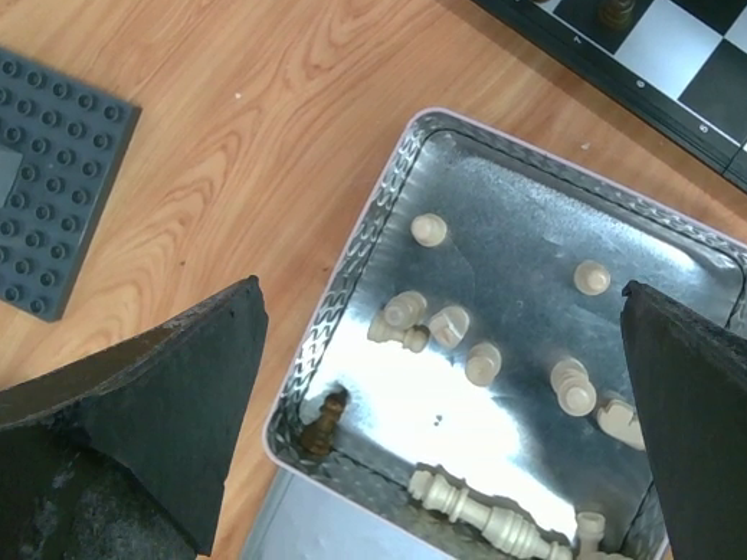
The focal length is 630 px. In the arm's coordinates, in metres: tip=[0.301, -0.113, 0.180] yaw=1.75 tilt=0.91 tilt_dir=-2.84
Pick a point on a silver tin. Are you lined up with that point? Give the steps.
Silver tin: at (361, 238)
Where the gripper would land if lowered straight down: (493, 260)
Offset right in the image: about -0.059 m
Offset up in the image: about 0.011 m
Image right, in the arm's axes = (cos(yaw), sin(yaw)) = (cos(1.75), sin(1.75)) = (-0.178, 0.984)
Image up, in the arm's axes = (-sin(yaw), cos(yaw)) = (-0.984, -0.178)
Move = offset right * image right + offset up * image up = -0.059 * (-0.178, 0.984) + 0.011 * (-0.984, -0.178) = (0.000, -0.060) m
Goal = tip + move = (0.301, -0.113) + (0.000, -0.060) = (0.301, -0.173) m
Length of the move = sqrt(0.000^2 + (-0.060)^2) = 0.060 m
Lined up (within 0.02 m)? 0.060 >= 0.02, so no
